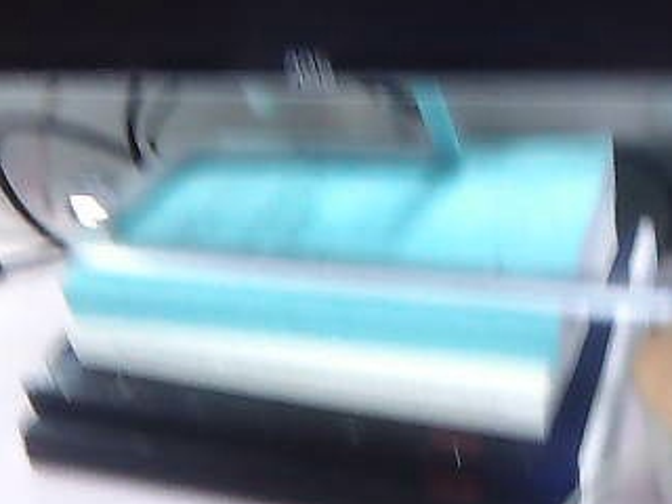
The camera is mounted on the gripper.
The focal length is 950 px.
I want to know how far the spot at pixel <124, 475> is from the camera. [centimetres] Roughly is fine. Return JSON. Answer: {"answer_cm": 48}
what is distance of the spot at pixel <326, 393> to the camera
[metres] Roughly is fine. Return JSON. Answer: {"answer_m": 0.45}
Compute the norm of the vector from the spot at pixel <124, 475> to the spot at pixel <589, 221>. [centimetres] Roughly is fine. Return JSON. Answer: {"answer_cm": 27}
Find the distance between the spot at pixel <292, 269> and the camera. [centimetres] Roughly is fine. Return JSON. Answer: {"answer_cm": 45}
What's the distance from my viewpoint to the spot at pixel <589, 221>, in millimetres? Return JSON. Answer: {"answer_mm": 468}
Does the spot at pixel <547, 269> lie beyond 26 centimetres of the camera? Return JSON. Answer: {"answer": true}
